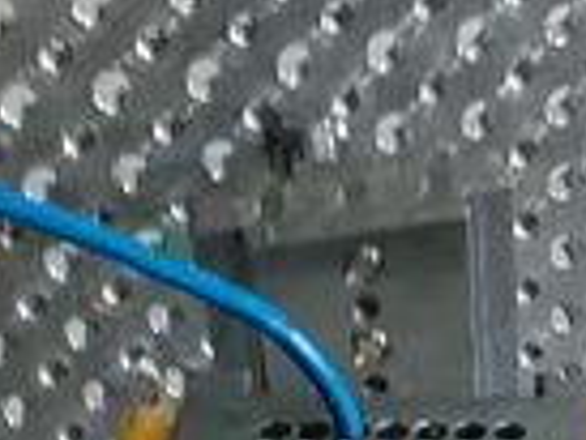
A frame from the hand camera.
Tell me how far into the scene the small metal holder at (x=421, y=288) sits, measured from the camera. Give it in cm. Reply in plain English.
The depth of the small metal holder at (x=421, y=288) is 17.6 centimeters.
Can you tell how far pixel (x=369, y=437) is from the camera? Give it in cm. Reply in plain English.
The depth of pixel (x=369, y=437) is 11.9 centimeters.
Depth of pixel (x=365, y=173) from the viewer? Give it in cm. Reply in plain English.
From the lens, pixel (x=365, y=173) is about 17.9 centimeters away.
How far apart, point to point, are pixel (x=365, y=173) and the small metal holder at (x=421, y=288)? Give it in cm. Reply in plain English.
distance from pixel (x=365, y=173) to the small metal holder at (x=421, y=288) is roughly 1.8 centimeters
closest to cam between pixel (x=70, y=14) and pixel (x=241, y=245)? Reply in plain English.
Comparing how far pixel (x=70, y=14) and pixel (x=241, y=245) are from the camera, the nearer is pixel (x=241, y=245).
Judging from the image, how far is pixel (x=70, y=14) from pixel (x=369, y=437)? Give it in cm. Reply in plain English.
Between pixel (x=70, y=14) and pixel (x=369, y=437), the distance is 17.3 centimeters.
Tell me the distance from the viewpoint to pixel (x=357, y=27). Give it in cm. Reply in plain English.
In camera coordinates, pixel (x=357, y=27) has a depth of 27.9 centimeters.
what depth is pixel (x=160, y=352) at
Give it in cm. Reply in plain English.
Seen from the camera, pixel (x=160, y=352) lies at a depth of 31.7 centimeters.
